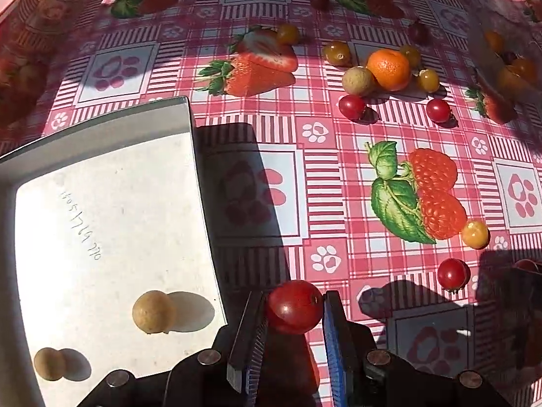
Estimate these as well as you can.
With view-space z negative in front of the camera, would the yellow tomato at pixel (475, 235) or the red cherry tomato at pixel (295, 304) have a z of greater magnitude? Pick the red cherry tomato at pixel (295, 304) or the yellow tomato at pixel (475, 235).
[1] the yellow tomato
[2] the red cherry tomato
1
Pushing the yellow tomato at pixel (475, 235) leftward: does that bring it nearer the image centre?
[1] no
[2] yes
2
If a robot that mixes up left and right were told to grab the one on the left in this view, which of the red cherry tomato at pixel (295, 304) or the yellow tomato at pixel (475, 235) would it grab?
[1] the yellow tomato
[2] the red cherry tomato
1
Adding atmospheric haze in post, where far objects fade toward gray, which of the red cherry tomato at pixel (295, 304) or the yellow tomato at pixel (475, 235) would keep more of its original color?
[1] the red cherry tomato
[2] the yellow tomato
1
